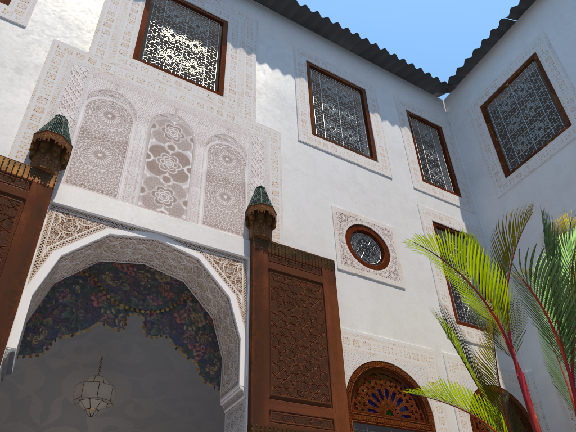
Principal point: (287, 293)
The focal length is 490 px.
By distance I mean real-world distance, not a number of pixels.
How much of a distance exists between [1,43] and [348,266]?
2.44m

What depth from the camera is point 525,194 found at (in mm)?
4097

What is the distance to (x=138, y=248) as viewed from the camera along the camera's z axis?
8.88 feet

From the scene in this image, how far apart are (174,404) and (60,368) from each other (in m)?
1.06

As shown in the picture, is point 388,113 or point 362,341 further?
point 388,113

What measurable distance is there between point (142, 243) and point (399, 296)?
1753 mm

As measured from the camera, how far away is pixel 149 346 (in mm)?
4842

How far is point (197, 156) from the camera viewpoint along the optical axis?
3118 millimetres

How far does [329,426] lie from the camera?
2542 millimetres

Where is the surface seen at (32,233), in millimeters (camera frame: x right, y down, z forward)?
(-1173, -276, 2265)

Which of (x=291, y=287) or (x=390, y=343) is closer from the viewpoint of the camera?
(x=291, y=287)

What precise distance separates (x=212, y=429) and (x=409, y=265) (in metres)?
2.48

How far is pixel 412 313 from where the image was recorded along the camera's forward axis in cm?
340

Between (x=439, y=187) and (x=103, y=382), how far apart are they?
3.24 m

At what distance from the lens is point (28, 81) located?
2.77 metres

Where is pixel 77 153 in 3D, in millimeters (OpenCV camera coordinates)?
(-1145, -763, 2684)

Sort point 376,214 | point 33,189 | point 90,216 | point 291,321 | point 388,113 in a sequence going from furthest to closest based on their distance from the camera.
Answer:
1. point 388,113
2. point 376,214
3. point 291,321
4. point 90,216
5. point 33,189

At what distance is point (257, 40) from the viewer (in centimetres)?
414

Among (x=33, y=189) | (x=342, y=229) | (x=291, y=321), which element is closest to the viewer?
(x=33, y=189)

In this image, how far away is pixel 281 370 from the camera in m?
2.57

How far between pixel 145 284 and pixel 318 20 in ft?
10.7

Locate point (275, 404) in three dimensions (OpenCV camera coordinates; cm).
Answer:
(-6, 55, 245)

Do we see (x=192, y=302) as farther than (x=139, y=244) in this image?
Yes
